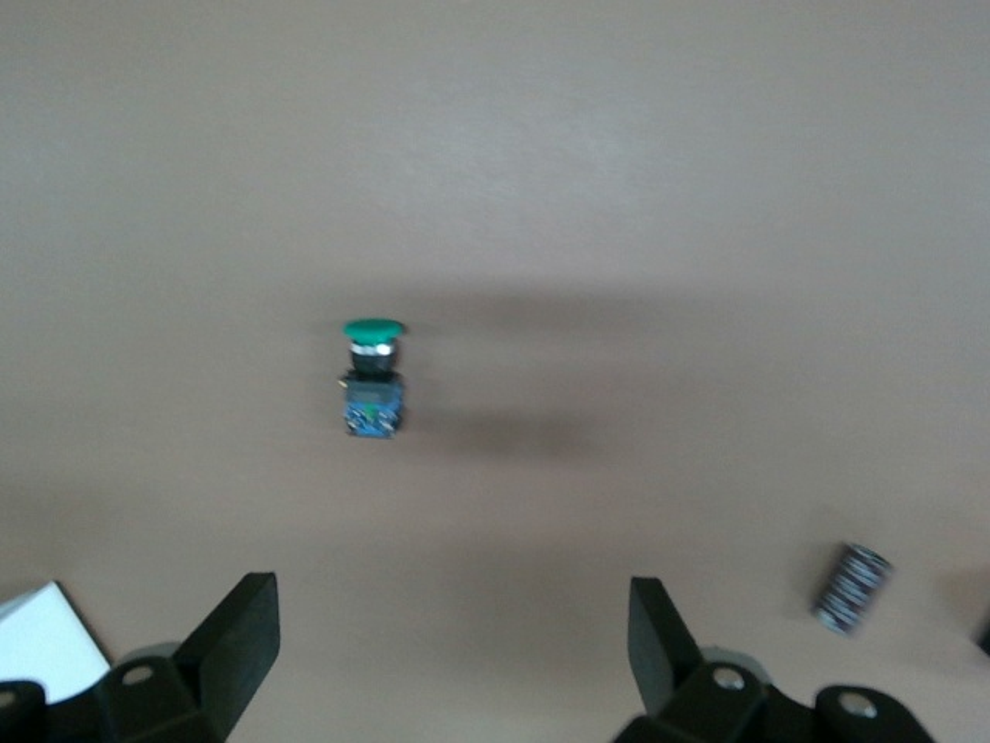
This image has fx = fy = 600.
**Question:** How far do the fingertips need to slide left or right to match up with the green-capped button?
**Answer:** For the green-capped button: 7.4 centimetres left.

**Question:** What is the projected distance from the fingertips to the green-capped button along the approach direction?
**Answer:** I'd say 24.9 centimetres.

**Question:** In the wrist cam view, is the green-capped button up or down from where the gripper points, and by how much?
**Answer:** About 6.0 centimetres up.

